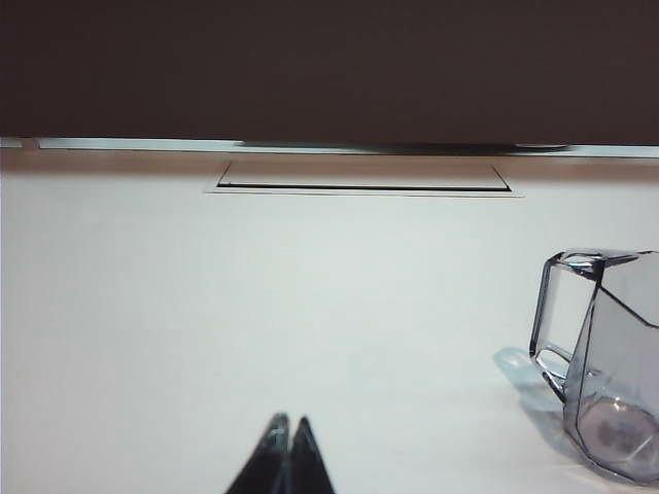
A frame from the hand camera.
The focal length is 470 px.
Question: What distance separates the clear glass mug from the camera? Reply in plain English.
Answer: 23.4 centimeters from the camera.

